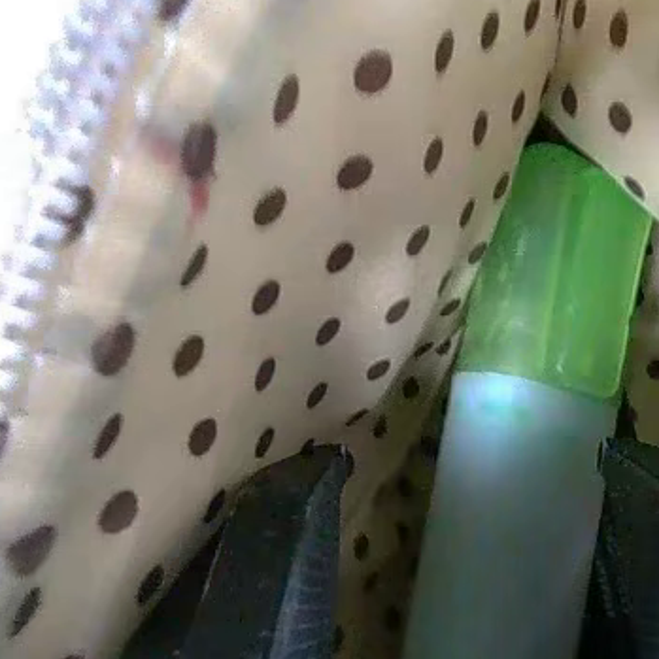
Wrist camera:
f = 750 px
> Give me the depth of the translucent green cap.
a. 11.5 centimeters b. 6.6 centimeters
a.
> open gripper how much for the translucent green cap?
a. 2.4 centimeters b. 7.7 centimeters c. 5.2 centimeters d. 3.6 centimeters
a.
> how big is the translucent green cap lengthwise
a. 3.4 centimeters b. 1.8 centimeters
a.
